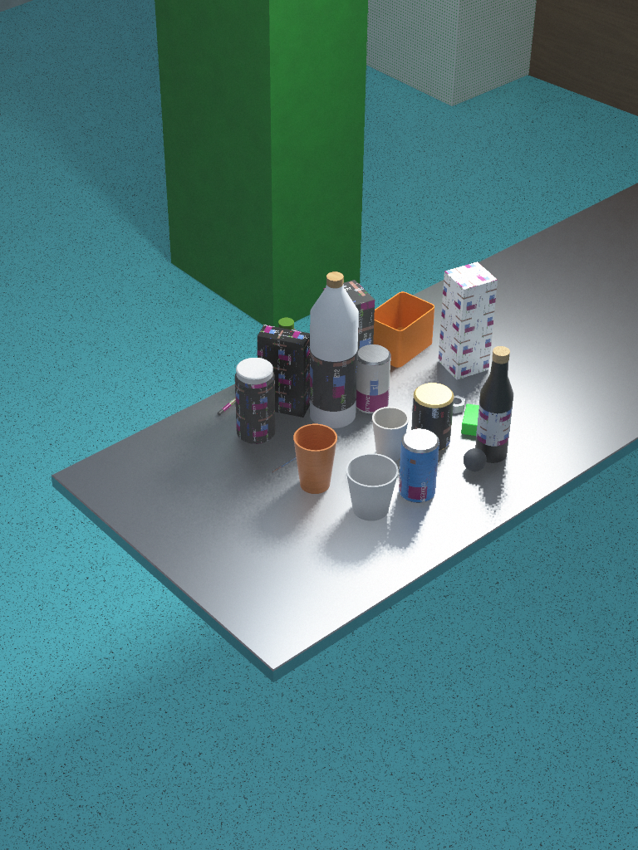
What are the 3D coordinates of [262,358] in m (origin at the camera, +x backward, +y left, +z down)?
(-2.783, 0.105, -0.125)

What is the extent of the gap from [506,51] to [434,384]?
3148 mm

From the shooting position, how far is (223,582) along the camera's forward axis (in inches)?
98.01

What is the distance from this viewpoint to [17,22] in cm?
606.8

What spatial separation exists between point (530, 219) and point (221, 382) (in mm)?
1316

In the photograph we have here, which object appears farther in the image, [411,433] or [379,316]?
[379,316]

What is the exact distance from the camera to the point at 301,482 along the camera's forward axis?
2.66 m

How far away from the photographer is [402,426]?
2.69 metres

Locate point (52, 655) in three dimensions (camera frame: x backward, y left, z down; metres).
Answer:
(-3.348, 0.597, 0.517)

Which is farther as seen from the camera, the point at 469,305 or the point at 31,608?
the point at 31,608

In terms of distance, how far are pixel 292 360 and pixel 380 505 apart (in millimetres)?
352

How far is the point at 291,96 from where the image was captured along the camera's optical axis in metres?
3.93

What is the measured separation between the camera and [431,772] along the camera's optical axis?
122.03 inches

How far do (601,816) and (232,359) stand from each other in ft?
5.81

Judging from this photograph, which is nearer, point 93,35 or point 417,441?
point 417,441

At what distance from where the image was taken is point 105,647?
3.37 metres

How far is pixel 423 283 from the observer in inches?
179.65
